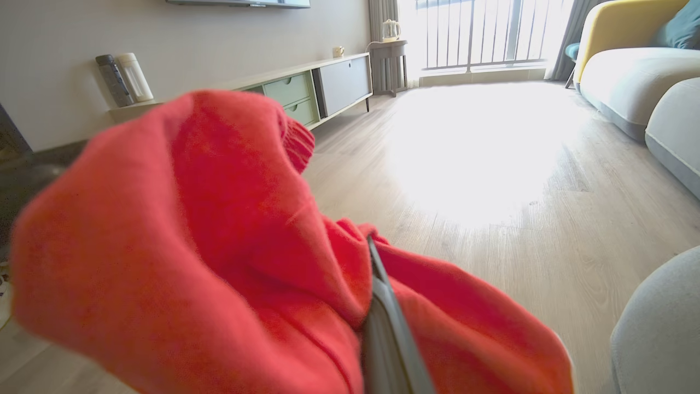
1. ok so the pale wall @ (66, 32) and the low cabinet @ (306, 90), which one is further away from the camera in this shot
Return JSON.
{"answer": "low cabinet"}
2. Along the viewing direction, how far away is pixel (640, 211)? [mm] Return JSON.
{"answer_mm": 855}
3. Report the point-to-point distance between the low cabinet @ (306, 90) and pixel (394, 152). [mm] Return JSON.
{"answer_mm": 693}
